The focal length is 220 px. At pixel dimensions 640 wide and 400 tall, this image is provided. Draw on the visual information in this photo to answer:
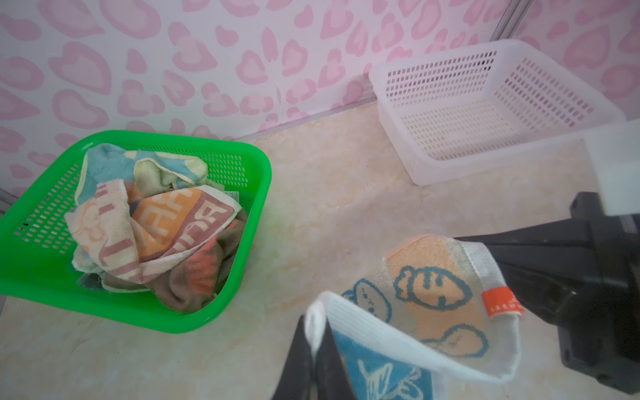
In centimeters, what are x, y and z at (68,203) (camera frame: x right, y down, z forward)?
(-42.0, 0.7, 38.6)

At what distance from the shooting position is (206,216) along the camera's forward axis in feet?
1.17

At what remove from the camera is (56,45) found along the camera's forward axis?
32.6cm

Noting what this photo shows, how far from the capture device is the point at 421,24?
498mm

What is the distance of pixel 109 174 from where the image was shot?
1.251 ft

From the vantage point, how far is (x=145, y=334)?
328 millimetres

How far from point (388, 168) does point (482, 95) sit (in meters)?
0.31

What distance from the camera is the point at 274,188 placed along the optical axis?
0.45 meters

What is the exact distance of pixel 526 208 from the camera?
1.300 ft

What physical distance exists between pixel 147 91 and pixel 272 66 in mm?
235

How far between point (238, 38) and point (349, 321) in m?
0.46

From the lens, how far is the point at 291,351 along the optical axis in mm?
73

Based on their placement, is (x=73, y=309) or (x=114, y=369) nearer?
(x=73, y=309)

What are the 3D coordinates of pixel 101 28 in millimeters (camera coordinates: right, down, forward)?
(-312, -236, 331)

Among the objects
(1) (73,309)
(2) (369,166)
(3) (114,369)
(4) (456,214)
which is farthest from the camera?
(2) (369,166)

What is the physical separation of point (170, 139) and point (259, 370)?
368 mm

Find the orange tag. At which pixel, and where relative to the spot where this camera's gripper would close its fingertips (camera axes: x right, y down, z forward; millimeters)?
(500, 301), offset (126, 12, 54)

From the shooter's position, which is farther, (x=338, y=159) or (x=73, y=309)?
(x=338, y=159)
